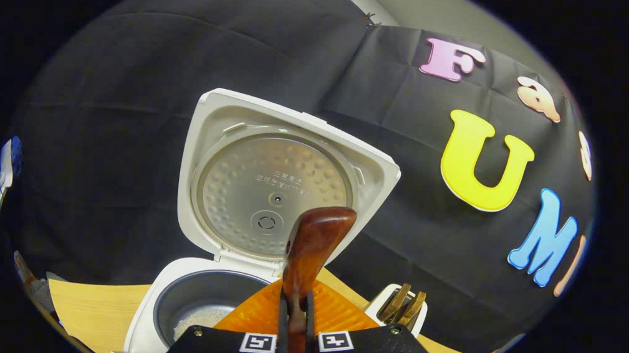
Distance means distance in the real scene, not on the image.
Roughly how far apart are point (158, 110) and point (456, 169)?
1.07m

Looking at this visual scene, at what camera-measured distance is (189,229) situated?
0.21 m

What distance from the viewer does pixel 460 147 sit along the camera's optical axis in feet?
1.72

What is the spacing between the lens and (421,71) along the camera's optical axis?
0.71 meters

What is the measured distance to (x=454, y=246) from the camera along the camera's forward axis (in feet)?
1.75

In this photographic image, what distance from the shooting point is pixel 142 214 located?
0.58m

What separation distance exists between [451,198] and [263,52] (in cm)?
95.7

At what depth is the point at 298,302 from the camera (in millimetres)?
95

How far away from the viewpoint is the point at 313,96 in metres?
0.97

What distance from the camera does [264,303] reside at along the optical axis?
0.09 m

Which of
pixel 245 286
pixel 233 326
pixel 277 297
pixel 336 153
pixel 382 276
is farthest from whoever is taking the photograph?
pixel 382 276

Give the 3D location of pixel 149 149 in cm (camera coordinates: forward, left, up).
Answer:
(56.6, 62.0, 13.9)

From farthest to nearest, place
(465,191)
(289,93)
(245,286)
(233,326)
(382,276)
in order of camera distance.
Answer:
(289,93)
(382,276)
(465,191)
(245,286)
(233,326)

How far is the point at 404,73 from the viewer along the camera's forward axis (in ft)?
2.50

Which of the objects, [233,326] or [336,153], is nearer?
[233,326]

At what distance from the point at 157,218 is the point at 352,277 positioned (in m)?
0.87

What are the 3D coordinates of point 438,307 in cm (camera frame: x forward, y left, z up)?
(47.8, -49.1, -53.0)

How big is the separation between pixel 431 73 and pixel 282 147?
0.91 m

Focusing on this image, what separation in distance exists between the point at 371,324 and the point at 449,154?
66.7 centimetres

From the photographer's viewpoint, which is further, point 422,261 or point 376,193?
point 422,261

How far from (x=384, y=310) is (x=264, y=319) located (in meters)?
0.30

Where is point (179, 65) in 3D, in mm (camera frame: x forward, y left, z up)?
(523, 498, 515)

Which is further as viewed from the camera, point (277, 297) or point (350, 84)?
point (350, 84)
